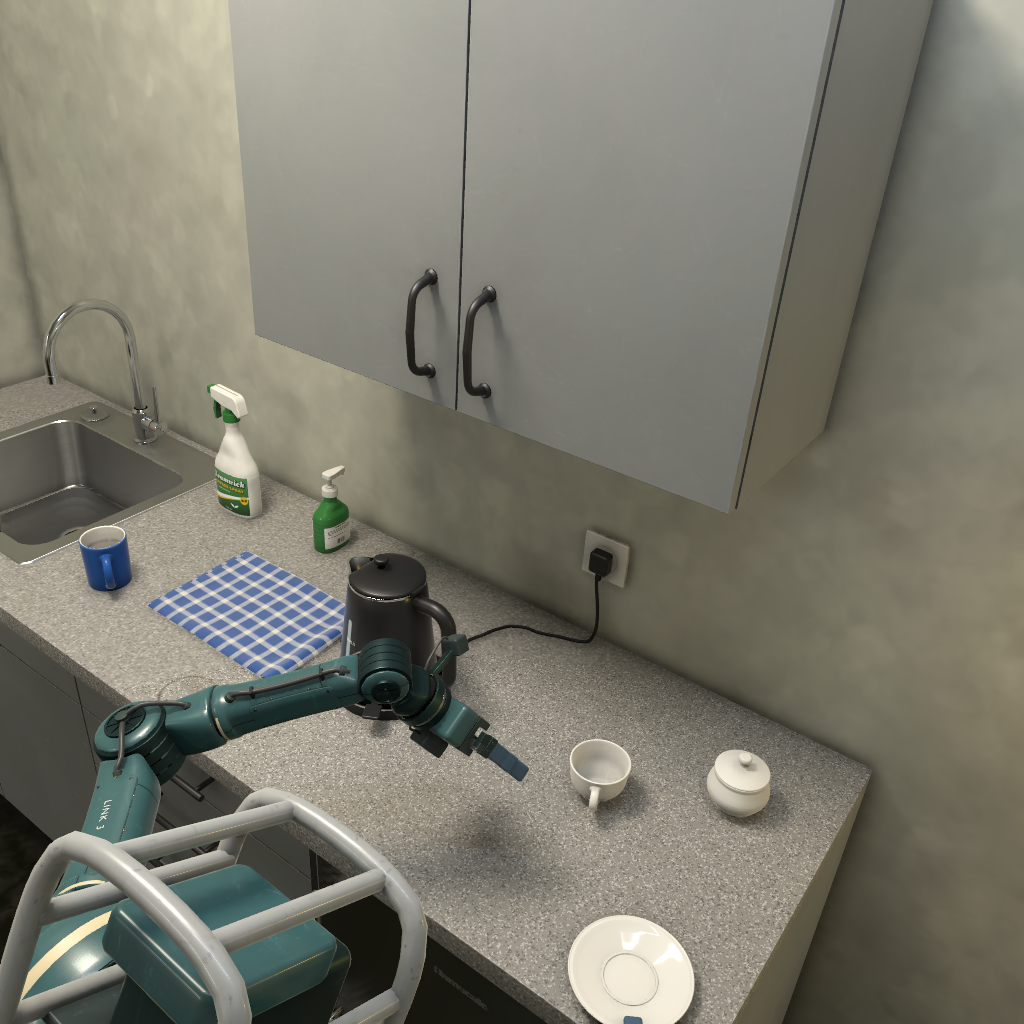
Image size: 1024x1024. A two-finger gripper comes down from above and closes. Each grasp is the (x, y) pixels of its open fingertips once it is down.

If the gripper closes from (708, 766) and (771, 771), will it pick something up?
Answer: Yes

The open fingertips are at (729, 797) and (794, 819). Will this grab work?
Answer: No

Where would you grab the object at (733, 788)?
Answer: [[709, 764], [773, 784]]

